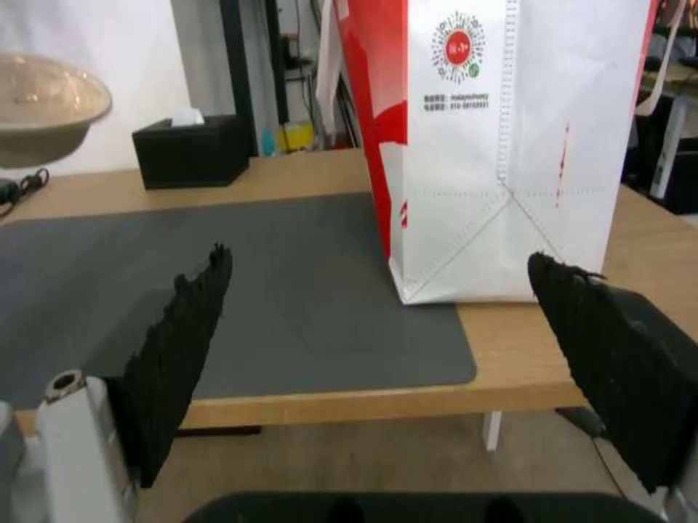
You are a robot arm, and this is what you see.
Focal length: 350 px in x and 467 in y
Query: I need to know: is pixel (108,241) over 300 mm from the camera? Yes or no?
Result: yes
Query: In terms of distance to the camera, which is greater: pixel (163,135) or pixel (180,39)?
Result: My answer is pixel (180,39).
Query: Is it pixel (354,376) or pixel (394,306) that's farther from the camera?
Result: That would be pixel (394,306).
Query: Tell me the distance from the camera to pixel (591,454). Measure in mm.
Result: It's about 1176 mm away.
